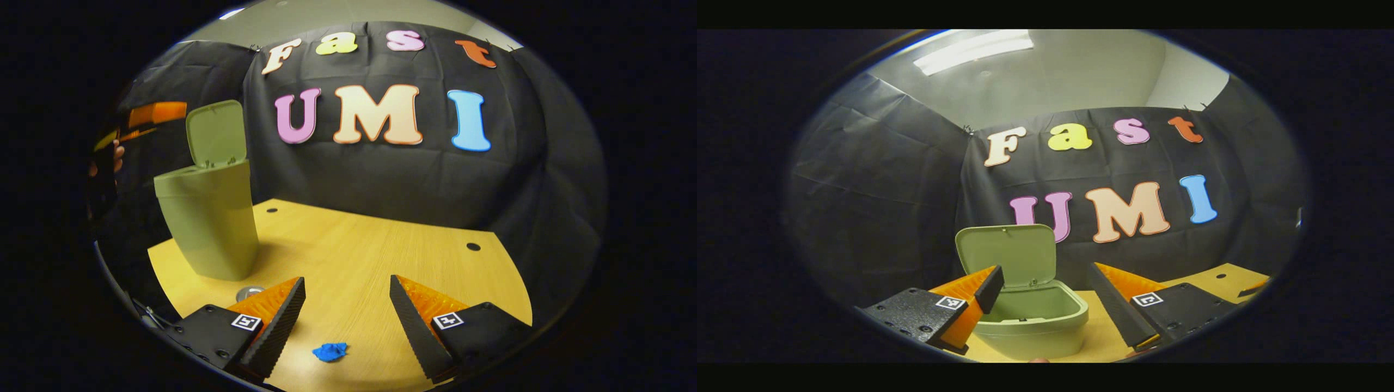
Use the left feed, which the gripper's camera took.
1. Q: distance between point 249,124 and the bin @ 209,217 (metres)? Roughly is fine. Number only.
0.91
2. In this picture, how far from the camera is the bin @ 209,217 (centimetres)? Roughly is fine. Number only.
24
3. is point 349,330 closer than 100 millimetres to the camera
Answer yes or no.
no
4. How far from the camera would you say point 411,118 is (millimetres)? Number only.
528
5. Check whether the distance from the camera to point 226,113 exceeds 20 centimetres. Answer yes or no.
yes
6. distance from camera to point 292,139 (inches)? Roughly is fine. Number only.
29
